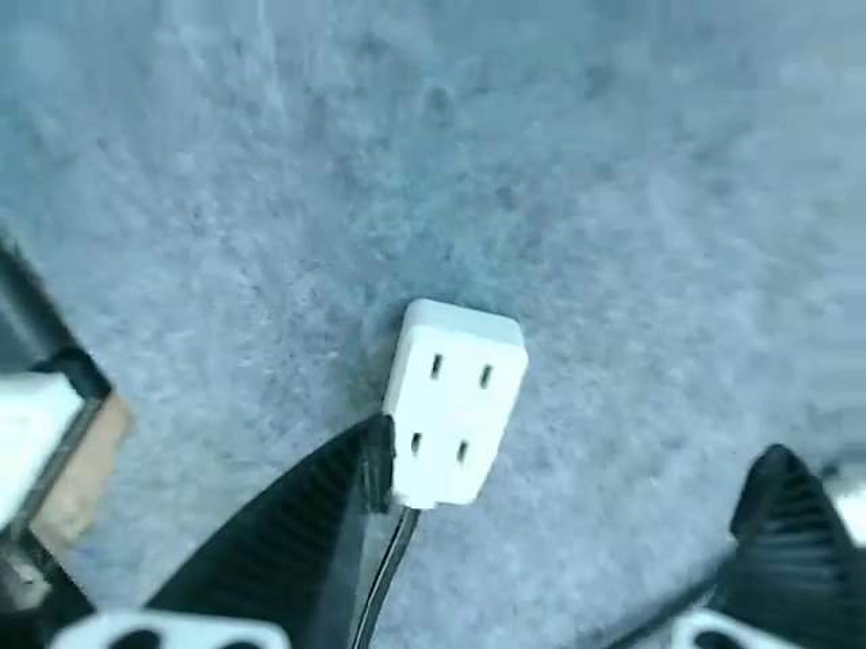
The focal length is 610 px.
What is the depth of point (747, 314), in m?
0.156
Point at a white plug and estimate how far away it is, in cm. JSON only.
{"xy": [462, 358], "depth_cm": 14.1}
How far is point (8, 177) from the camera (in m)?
0.142
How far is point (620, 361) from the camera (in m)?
0.161
